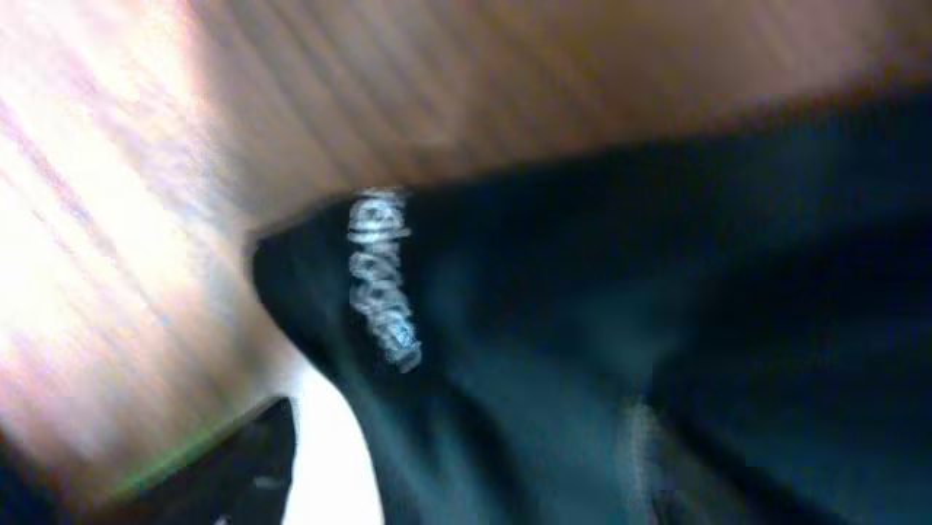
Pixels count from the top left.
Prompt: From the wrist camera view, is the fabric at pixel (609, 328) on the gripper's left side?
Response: No

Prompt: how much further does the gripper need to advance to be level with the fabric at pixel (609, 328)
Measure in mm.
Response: About 14 millimeters

